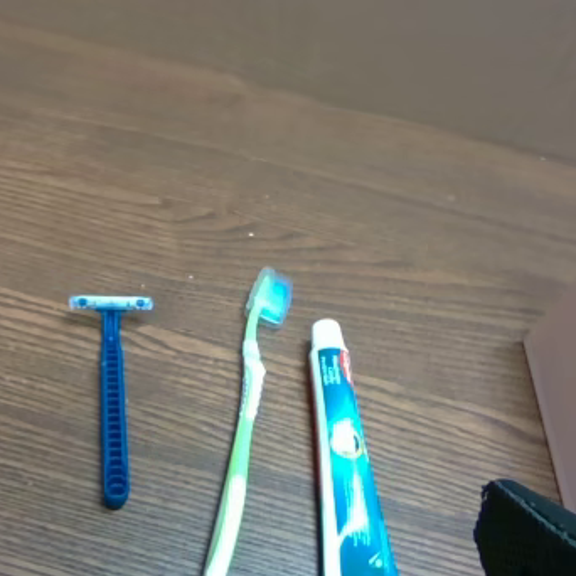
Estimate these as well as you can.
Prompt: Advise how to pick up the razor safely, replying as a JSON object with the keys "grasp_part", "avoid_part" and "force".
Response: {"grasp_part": "handle", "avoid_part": "blade head", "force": "gentle but firm"}

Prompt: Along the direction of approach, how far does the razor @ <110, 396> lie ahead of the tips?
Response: 0.145 m

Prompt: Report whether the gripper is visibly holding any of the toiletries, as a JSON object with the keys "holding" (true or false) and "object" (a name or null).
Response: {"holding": false, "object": null}

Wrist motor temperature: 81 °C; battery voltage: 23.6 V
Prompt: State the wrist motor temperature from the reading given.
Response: The wrist motor temperature is 81 °C.

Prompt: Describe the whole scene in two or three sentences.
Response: A blue disposable razor, a green and white toothbrush with a cover on its head, and a blue and white toothpaste tube lie in a row on a brown wood-grain surface. A dark object pokes in at the lower right, below the edge of a pale brownish item.

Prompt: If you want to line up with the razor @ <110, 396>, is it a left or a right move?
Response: Left

